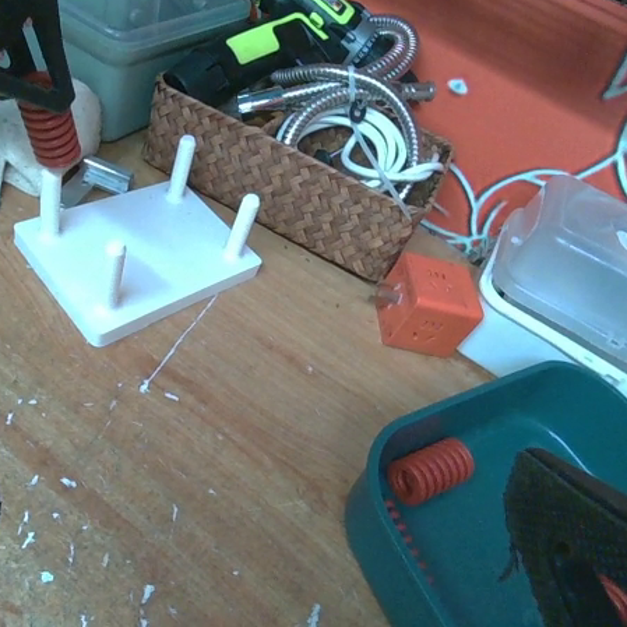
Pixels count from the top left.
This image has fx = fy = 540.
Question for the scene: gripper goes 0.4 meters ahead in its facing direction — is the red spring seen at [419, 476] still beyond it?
No.
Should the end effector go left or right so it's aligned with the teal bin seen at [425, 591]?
Hmm, right.
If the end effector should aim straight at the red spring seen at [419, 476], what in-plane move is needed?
The offset is 0.104 meters to the right and 0.184 meters down.
